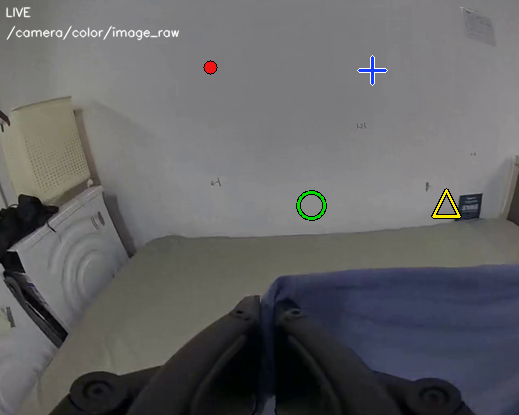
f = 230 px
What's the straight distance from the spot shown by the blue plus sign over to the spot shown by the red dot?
Roughly 63.6 cm in a straight line.

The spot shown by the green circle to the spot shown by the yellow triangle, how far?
Close to 69.0 cm.

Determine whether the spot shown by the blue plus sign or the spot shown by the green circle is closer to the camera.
Should be the spot shown by the blue plus sign.

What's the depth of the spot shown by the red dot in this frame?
I'd say 80.5 cm.

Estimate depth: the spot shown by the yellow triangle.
About 89.6 cm from the camera.

